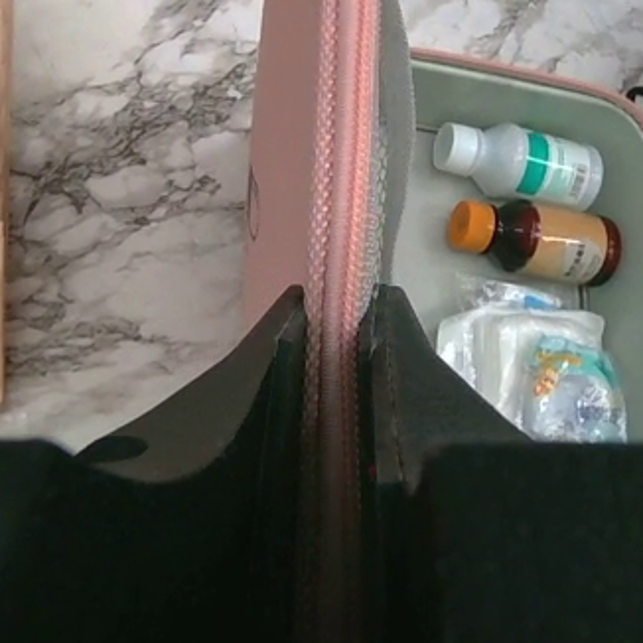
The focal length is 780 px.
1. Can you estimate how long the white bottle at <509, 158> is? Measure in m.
0.105 meters.
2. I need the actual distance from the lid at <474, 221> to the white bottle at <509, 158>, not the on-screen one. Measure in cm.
4.5 centimeters.
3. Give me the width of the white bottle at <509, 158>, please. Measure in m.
0.040 meters.
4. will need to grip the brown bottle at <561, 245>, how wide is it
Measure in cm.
4.1 centimeters.
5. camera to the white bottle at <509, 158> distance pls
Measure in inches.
18.0 inches.
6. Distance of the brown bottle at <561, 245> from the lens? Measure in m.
0.450 meters.
